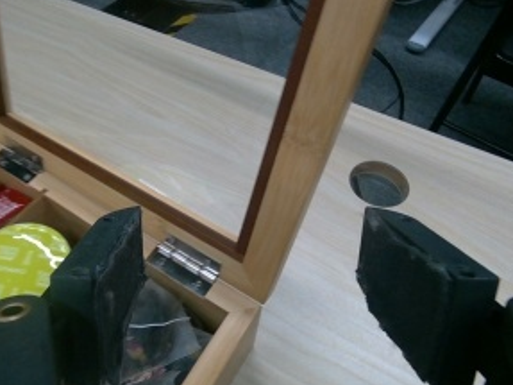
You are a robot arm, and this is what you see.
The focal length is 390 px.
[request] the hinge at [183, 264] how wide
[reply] My estimate is 19 mm.
